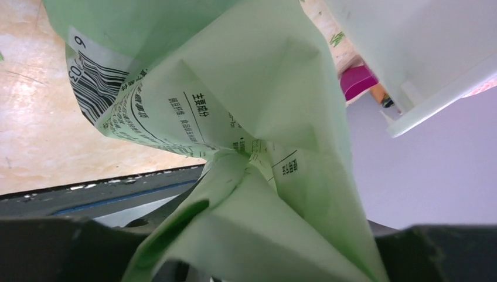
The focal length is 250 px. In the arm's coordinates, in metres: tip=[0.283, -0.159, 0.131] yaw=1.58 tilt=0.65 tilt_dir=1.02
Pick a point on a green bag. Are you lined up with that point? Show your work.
Green bag: pixel (202, 76)
Where the gripper would land if lowered vertically: (163, 36)
Gap right in the image: about -0.005 m (as if seen from straight overhead; perspective puts the point's pixel right of the landing spot)
Gap up in the image: about 0.066 m (as if seen from straight overhead; perspective puts the point's pixel below the landing spot)
Image right, in the arm's axes = (cos(yaw), sin(yaw)) = (cos(1.58), sin(1.58)) = (-0.009, 1.000)
Image up, in the arm's axes = (-sin(yaw), cos(yaw)) = (-1.000, -0.009)
Move = gap right * image right + gap up * image up = -0.005 * (-0.009, 1.000) + 0.066 * (-1.000, -0.009) = (-0.066, -0.006) m
Goal = tip + move = (0.283, -0.159) + (-0.066, -0.006) = (0.217, -0.165) m
Length of the move = sqrt((-0.066)^2 + (-0.006)^2) = 0.066 m
Lined up (within 0.02 m)? 0.066 >= 0.02, so no
